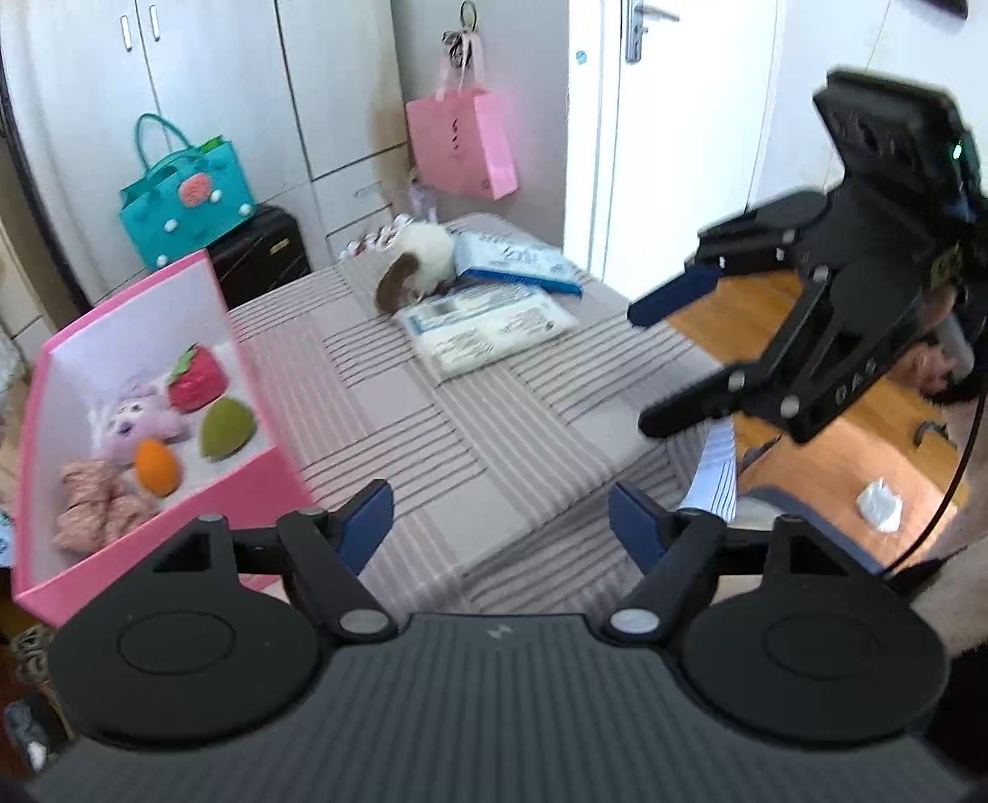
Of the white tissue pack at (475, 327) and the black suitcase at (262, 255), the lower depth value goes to the white tissue pack.
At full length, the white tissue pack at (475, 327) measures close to 13 cm.
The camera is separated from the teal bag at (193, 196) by 76 cm.
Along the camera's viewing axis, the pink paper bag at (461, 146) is 101 cm out.
